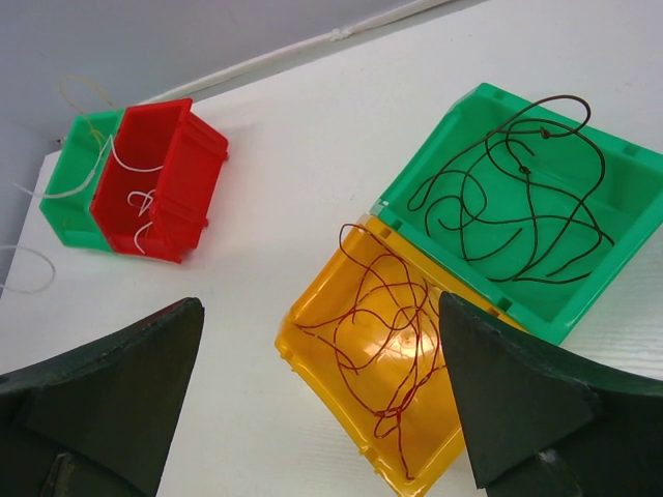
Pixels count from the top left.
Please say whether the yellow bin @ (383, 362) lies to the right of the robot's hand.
Yes
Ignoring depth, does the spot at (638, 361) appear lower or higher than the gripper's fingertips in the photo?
Lower
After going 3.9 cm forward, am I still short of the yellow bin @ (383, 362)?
Yes
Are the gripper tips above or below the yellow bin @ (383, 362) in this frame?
Above
